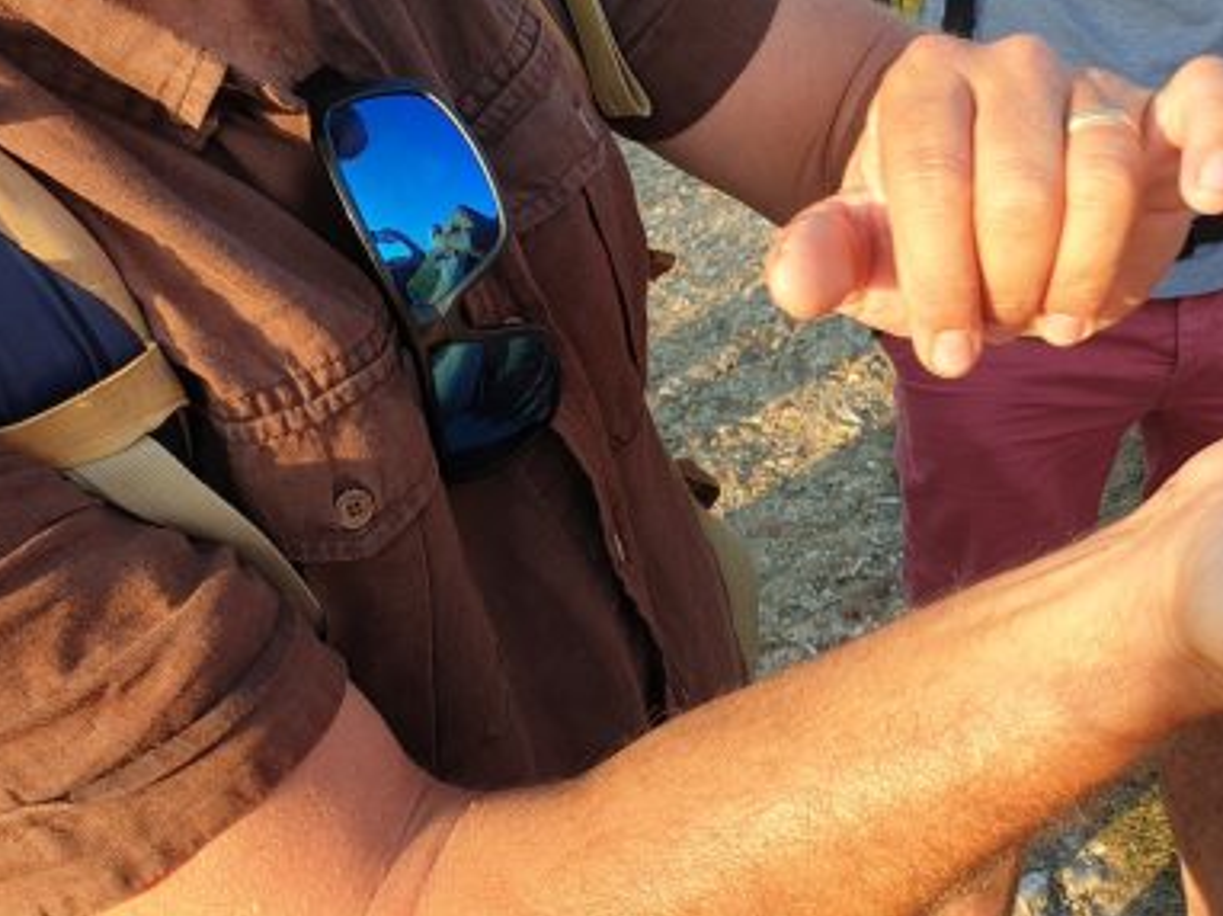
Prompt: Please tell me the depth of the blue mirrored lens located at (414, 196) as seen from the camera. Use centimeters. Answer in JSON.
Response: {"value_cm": 87.7}

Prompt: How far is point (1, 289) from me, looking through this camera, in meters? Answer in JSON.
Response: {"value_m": 0.772}

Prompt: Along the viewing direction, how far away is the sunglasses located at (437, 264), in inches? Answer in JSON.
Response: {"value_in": 34.8}

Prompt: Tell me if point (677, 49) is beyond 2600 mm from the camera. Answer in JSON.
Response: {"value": false}

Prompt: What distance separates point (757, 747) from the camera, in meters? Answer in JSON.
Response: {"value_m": 0.879}

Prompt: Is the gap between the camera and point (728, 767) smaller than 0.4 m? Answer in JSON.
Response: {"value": false}

